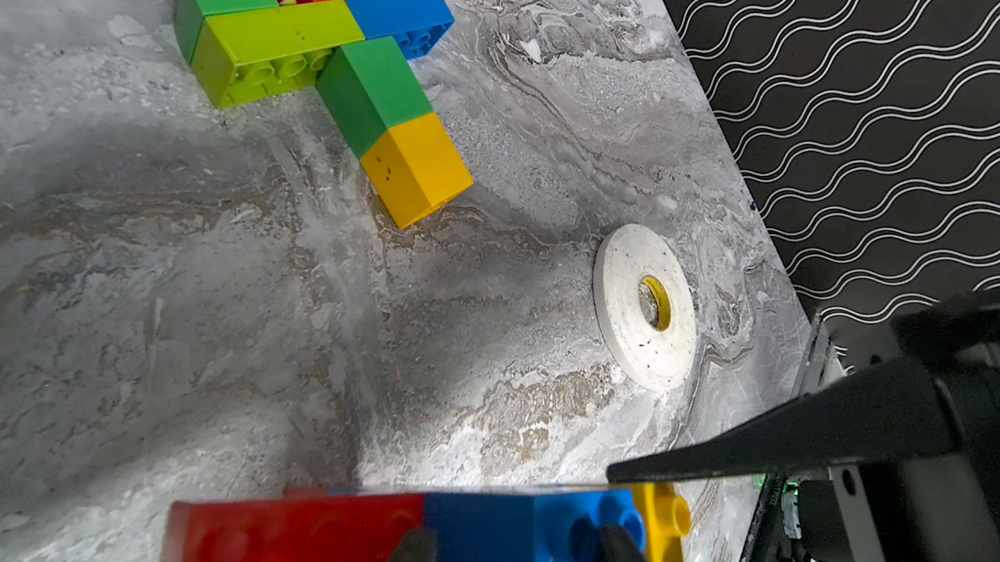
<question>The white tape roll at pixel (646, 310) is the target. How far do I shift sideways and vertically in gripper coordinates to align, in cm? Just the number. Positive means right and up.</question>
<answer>(9.9, -9.6)</answer>
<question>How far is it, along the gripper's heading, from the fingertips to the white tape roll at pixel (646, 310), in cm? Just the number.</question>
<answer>26.3</answer>
